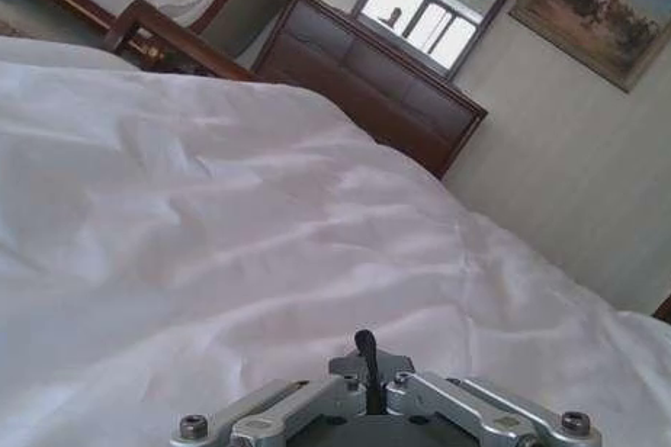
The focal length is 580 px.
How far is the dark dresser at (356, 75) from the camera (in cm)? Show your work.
Physical size ≈ 111.9 cm
Edges: (275, 29), (466, 138)
Size in pixels = √((466 − 275)² + (138 − 29)²) = 220 px
Depth = focal length × physical size / size in pixels = 580 × 111.9 / 220 = 295.0 cm
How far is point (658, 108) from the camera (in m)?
3.154
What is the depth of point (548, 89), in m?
3.217
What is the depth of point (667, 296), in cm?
338.5
